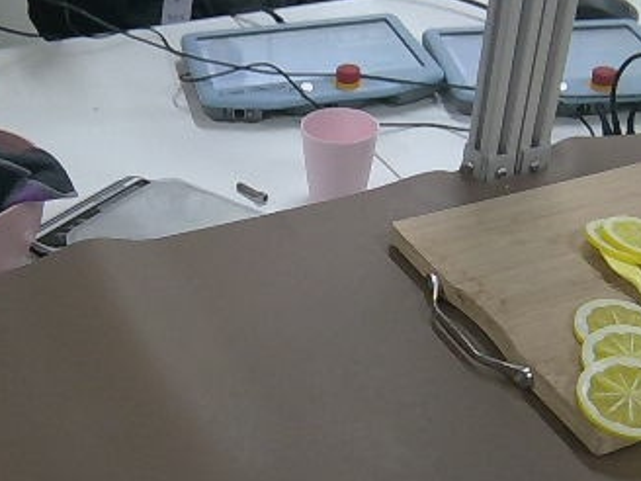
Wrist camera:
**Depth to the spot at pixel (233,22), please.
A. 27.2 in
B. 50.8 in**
B. 50.8 in

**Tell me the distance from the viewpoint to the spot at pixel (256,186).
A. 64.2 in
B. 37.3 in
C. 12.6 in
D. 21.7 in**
B. 37.3 in

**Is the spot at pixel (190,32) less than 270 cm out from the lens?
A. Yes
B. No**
A. Yes

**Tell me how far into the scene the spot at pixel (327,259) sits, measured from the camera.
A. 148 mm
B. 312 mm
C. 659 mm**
C. 659 mm

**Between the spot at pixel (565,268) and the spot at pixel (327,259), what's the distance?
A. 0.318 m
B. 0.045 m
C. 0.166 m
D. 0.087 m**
C. 0.166 m

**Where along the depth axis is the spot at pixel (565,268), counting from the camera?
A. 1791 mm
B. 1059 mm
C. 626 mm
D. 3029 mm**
C. 626 mm

